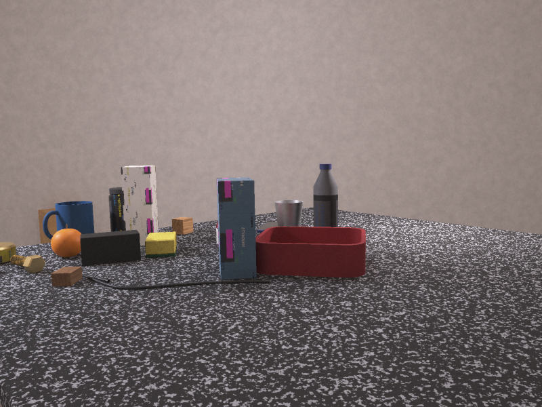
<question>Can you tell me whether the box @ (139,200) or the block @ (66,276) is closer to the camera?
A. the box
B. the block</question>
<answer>B</answer>
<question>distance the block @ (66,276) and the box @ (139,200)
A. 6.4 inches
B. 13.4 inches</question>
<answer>B</answer>
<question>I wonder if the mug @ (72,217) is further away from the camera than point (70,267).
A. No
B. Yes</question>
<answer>B</answer>
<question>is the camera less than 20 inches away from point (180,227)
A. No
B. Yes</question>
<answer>A</answer>
